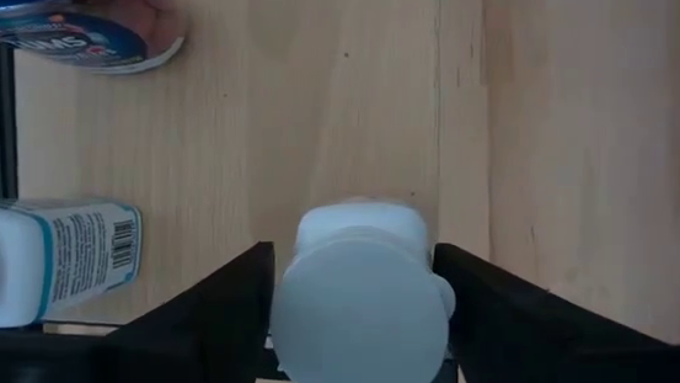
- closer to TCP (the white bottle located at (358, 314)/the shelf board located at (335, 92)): the white bottle
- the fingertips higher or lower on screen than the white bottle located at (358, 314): higher
